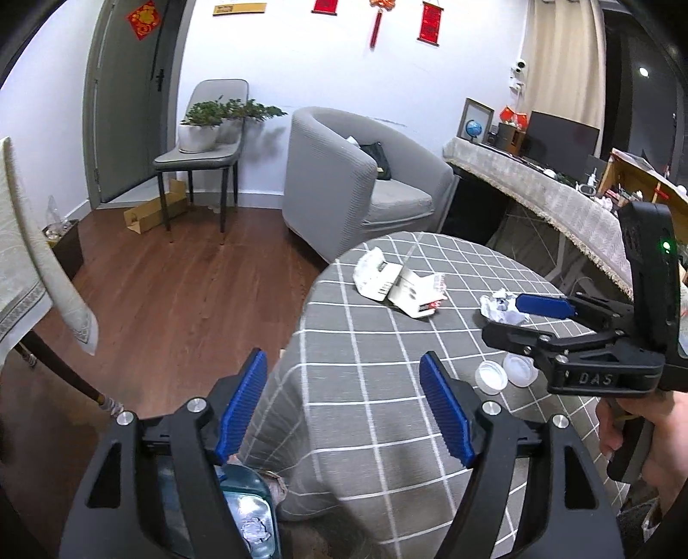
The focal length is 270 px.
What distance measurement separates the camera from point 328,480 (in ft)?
0.41

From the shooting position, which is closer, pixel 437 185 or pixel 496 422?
pixel 496 422

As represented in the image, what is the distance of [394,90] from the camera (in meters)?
1.24

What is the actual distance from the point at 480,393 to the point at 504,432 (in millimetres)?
147

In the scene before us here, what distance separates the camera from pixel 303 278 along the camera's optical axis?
1121 millimetres

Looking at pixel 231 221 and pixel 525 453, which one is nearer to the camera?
pixel 525 453

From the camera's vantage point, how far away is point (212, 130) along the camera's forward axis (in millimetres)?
995

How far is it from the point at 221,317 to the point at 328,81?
1353mm

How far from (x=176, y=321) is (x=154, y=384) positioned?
0.26 metres

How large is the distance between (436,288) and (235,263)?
1031 millimetres

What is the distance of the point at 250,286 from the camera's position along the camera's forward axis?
3.335 feet

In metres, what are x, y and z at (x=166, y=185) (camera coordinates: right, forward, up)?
(-1.290, 1.526, 0.728)

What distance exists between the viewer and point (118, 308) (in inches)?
29.94

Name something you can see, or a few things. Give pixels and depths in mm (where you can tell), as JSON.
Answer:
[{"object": "bin", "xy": [250, 512]}, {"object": "paper ball", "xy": [499, 308], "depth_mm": 235}, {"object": "long cloth-covered sideboard", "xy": [559, 194], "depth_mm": 745}, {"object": "wooden floor", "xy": [172, 280], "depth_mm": 953}, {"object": "carton", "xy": [396, 286], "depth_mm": 264}]

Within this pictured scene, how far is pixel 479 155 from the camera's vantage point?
121.8 centimetres

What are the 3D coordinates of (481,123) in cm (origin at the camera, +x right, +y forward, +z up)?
(95.1, 137.2, 110.3)

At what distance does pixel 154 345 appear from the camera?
69.8cm

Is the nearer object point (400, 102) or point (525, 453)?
point (525, 453)
